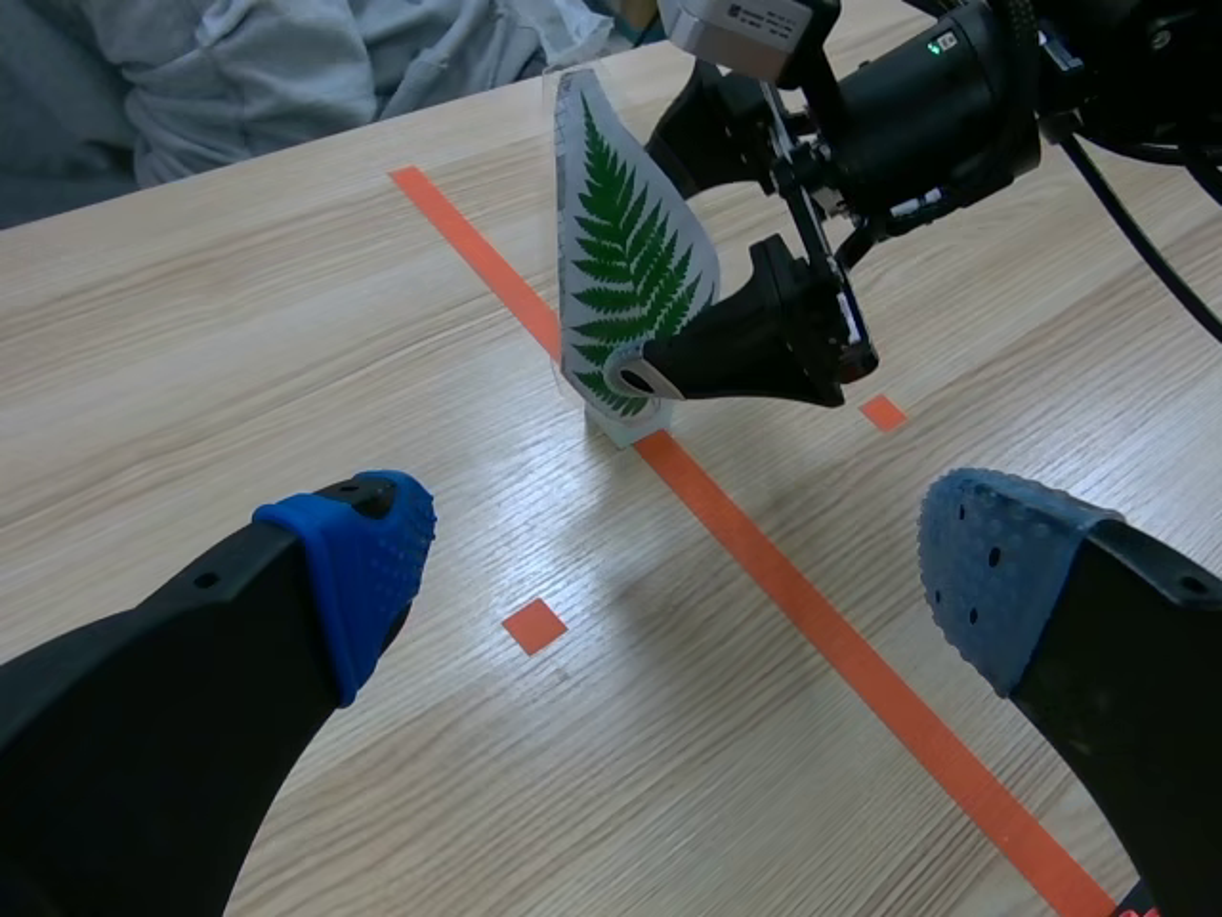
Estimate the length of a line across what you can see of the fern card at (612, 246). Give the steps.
True size ~ 6.2 cm
Opposite edges: (558, 248), (710, 245)
Apparent size = sqrt((710 - 558)**2 + (248 - 245)**2) = 152 px
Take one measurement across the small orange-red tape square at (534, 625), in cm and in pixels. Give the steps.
True size ~ 1.9 cm
Opposite edges: (516, 639), (553, 612)
Apparent size = sqrt((553 - 516)**2 + (639 - 612)**2) = 46 px
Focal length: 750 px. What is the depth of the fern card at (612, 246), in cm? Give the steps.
Depth = focal length * true size / apparent size = 750 * 6.2 / 152 = 30.6 cm
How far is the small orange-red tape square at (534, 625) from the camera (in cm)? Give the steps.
Depth = focal length * true size / apparent size = 750 * 1.9 / 46 = 31.0 cm
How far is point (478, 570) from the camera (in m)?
0.327
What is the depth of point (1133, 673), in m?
0.079
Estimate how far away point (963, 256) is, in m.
0.465
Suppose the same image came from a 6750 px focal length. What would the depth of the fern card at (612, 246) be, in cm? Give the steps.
Depth = focal length * true size / apparent size = 6750 * 6.2 / 152 = 275.3 cm
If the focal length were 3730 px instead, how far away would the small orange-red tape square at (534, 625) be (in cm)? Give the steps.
Depth = focal length * true size / apparent size = 3730 * 1.9 / 46 = 154.1 cm
